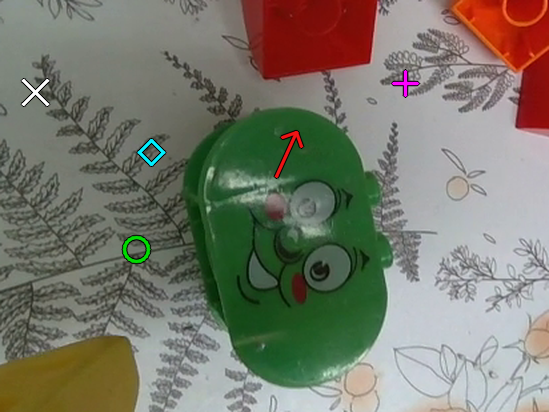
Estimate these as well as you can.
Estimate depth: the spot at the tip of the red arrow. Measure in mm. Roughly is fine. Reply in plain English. About 114 millimeters.
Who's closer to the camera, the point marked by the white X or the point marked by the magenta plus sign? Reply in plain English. The point marked by the white X is closest.
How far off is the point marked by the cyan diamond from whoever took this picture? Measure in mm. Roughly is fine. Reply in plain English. About 137 millimeters.
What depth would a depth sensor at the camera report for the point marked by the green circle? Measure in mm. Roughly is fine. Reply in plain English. About 139 millimeters.
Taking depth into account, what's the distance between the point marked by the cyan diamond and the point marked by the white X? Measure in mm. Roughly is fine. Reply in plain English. Approximately 30 millimeters.
